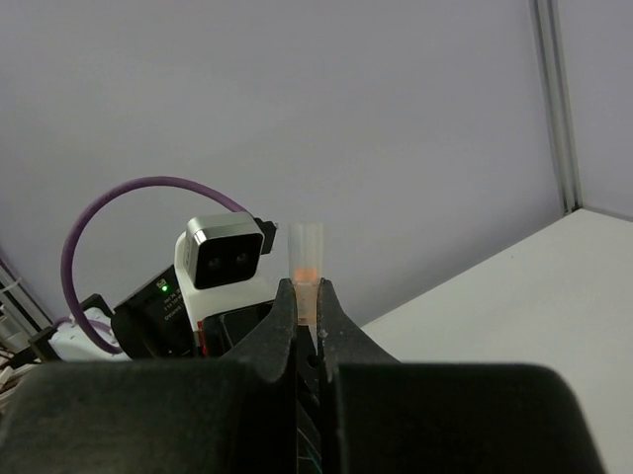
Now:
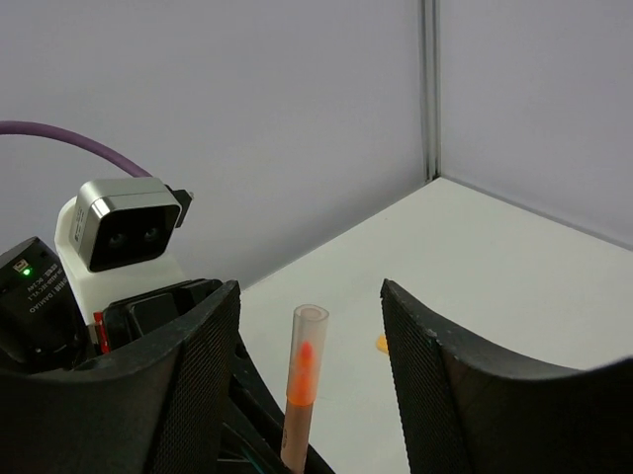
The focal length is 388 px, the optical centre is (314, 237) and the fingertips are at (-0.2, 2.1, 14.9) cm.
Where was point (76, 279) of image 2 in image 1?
[186, 295]
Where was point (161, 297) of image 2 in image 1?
[247, 310]
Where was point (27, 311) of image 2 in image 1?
[163, 318]
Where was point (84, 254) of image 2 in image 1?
[191, 274]
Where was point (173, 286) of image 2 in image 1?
[261, 303]
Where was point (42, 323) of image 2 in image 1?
[172, 329]
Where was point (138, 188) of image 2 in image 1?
[232, 220]
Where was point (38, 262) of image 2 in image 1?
[172, 281]
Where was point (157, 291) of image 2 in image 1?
[247, 307]
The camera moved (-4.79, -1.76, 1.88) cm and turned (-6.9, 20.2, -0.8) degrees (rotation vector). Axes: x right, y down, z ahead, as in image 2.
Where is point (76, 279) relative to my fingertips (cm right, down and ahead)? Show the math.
In image 1: (186, 295)
Lens distortion: small
Without the rotation = (186, 295) rotated by (6.9, -20.2, 0.8) degrees = (8, 251)
Parallax in x = 8 - 76 = -68 px
Pixels from centre = 8 - 314 = -306 px
Depth = (focal length × move right - pixels from centre × move ahead) / parallax = (388 × (-4.79) - (-306) × 1.88) / (-68) = (-1858.52 - (-575.28)) / (-68) = -1283.24 / (-68) = 18.9 cm
Right of the camera ≈ -11.8 cm
Down from the camera ≈ 2.1 cm
From the fingertips = (right, down, depth) - fingertips = (-11.8, 2.1, 18.9) - (-0.2, 2.1, 14.9) = (-11.6, 0.0, 4.0) cm
Would closing now pinch that exact spot? no
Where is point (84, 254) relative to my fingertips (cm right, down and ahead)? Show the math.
In image 1: (191, 274)
Lens distortion: small
Without the rotation = (191, 274) rotated by (6.9, -20.2, 0.8) degrees = (14, 226)
Parallax in x = 14 - 84 = -70 px
Pixels from centre = 14 - 314 = -300 px
Depth = (focal length × move right - pixels from centre × move ahead) / parallax = (388 × (-4.79) - (-300) × 1.88) / (-70) = (-1858.52 - (-564)) / (-70) = -1294.52 / (-70) = 18.5 cm
Right of the camera ≈ -11.1 cm
Down from the camera ≈ 0.8 cm
From the fingertips = (right, down, depth) - fingertips = (-11.1, 0.8, 18.5) - (-0.2, 2.1, 14.9) = (-10.9, -1.3, 3.6) cm
Would closing now pinch that exact spot? no
